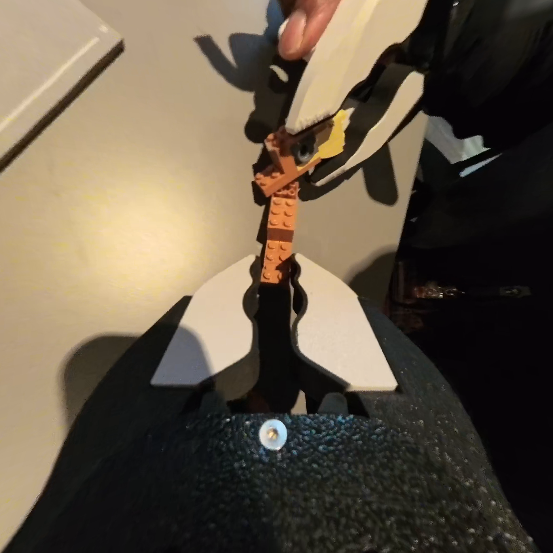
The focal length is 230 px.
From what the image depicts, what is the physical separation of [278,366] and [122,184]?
135 mm

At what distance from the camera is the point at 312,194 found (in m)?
0.177

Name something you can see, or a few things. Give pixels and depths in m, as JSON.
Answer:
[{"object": "pale tabletop", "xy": [119, 239], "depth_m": 0.115}, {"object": "orange brick strip", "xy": [278, 236], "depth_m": 0.140}]

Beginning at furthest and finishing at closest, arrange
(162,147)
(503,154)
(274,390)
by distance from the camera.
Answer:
(503,154) → (274,390) → (162,147)

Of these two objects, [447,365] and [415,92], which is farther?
[447,365]

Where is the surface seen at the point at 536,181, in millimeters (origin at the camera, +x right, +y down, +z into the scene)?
(233, -85, 208)

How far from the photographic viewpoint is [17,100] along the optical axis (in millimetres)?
98

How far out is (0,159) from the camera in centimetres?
9.4

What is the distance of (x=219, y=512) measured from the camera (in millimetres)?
39

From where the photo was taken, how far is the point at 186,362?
6.8 cm

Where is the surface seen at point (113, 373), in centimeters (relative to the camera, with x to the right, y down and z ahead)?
(-4.6, 2.7, 6.5)

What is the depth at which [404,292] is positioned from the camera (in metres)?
0.251

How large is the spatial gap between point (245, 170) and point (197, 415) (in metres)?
0.141

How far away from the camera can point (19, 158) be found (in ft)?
0.326

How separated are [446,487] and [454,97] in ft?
1.252

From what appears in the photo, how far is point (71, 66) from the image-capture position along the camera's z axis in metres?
0.108

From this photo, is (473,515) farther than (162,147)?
No

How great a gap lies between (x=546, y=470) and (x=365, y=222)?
0.199m
